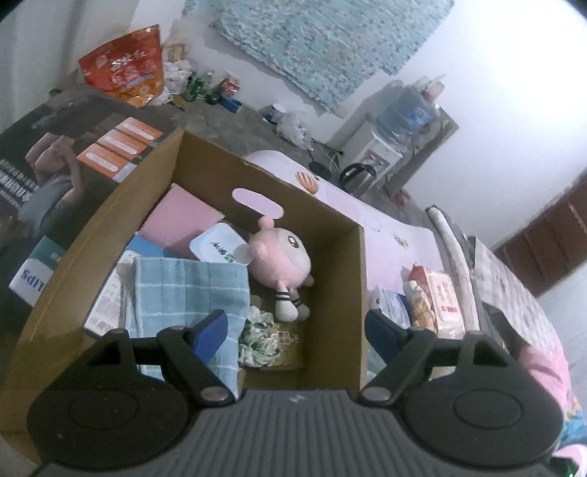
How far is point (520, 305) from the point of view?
2.597ft

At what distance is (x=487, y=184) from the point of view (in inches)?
76.14

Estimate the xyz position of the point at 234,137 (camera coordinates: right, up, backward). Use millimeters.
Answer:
(-340, 614, -1377)

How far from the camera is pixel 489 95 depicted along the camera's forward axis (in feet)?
4.43

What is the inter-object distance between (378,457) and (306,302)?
0.35 m

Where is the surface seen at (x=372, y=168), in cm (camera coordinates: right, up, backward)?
(45.1, 48.8, -155.5)

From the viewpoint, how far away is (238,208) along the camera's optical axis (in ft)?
1.26

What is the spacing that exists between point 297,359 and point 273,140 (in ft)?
4.84

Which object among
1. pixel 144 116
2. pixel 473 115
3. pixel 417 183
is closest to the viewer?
pixel 144 116

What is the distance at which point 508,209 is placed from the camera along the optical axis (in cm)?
213.4

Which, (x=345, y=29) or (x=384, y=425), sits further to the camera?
(x=345, y=29)

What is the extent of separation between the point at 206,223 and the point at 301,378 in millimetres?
230

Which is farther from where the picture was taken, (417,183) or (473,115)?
(417,183)

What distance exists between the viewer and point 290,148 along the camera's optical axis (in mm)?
1597

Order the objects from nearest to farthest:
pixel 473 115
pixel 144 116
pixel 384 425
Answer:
1. pixel 384 425
2. pixel 144 116
3. pixel 473 115

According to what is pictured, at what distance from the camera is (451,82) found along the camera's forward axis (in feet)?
4.42

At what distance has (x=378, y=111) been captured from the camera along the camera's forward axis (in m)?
1.61

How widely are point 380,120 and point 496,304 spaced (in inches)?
52.39

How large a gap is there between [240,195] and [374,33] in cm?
153.0

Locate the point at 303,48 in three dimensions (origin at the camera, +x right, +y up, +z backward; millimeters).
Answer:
(36, 1180, -1289)

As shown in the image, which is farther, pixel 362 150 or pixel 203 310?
pixel 362 150

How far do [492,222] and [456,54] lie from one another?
176.4cm

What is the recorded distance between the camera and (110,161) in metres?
0.39
